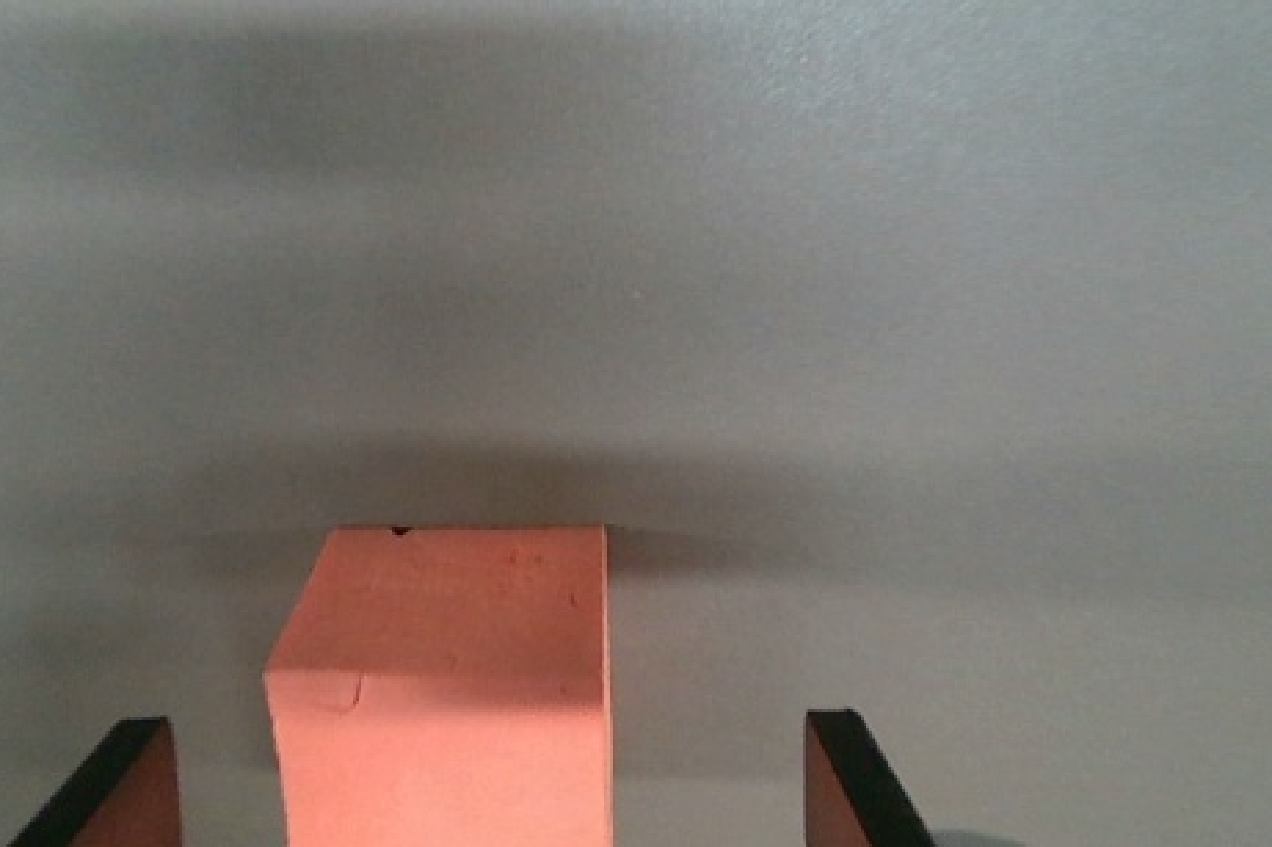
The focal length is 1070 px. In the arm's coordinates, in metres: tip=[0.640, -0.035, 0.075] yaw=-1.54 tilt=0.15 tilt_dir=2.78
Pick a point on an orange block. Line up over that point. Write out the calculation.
Orange block: pixel (437, 693)
Going straight down, the gripper lands at: (514, 627)
Error right in the picture: about -0.013 m
Error up in the picture: about -0.005 m
Picture right, in the arm's axes = (cos(yaw), sin(yaw)) = (cos(-1.54), sin(-1.54)) = (0.031, -1.000)
Picture up, in the arm's axes = (-sin(yaw), cos(yaw)) = (1.000, 0.031)
Move = error right * picture right + error up * picture up = -0.013 * (0.031, -1.000) + (-0.005) * (1.000, 0.031) = (-0.005, 0.013) m
Goal = tip + move = (0.640, -0.035) + (-0.005, 0.013) = (0.635, -0.022) m
Distance to move = sqrt((-0.005)^2 + 0.013^2) = 0.014 m
Lined up to begin with (within 0.02 m)? 0.014 < 0.02, so yes
